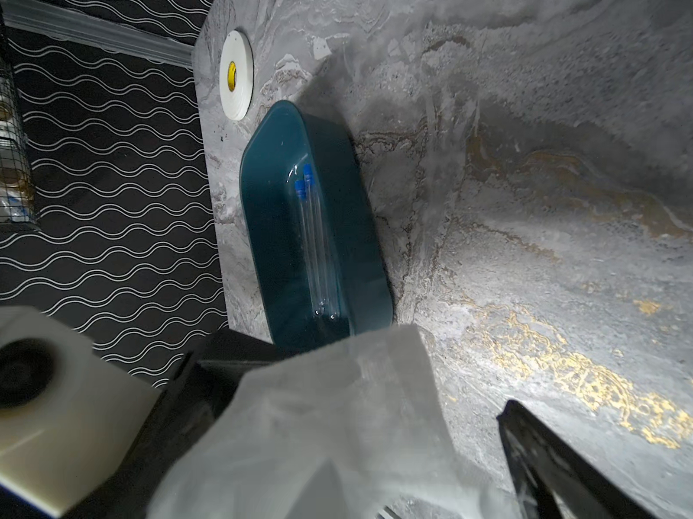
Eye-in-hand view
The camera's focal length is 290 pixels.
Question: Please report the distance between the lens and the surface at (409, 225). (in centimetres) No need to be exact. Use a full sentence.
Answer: The estimated depth of the surface at (409, 225) from the camera is 25cm.

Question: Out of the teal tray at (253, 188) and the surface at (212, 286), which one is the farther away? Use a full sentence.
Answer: Looking at the teal tray at (253, 188) and the surface at (212, 286), the one further back is the surface at (212, 286).

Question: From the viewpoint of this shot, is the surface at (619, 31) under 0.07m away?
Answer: Nope.

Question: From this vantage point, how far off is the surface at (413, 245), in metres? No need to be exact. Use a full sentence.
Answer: The camera is separated from the surface at (413, 245) by 0.25m.

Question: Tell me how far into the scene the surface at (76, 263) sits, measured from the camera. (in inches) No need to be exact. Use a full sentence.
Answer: Looking through the camera, the surface at (76, 263) is about 24in away.

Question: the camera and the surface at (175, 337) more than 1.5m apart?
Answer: Nope.

